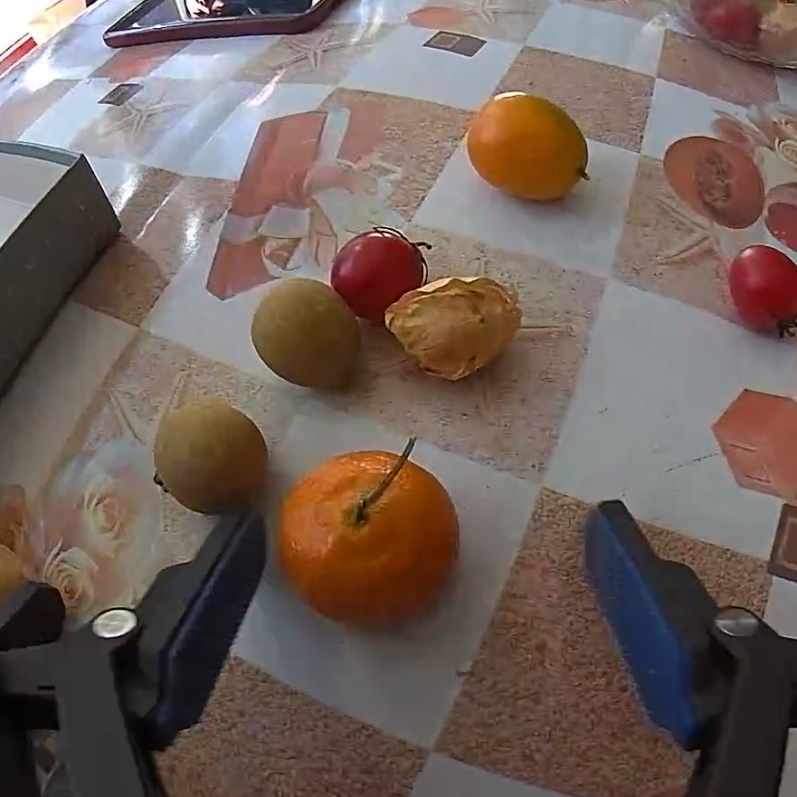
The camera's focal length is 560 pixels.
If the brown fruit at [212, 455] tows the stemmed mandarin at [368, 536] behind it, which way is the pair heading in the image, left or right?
Left.

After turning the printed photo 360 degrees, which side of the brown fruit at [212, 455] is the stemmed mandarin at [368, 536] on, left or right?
Right.

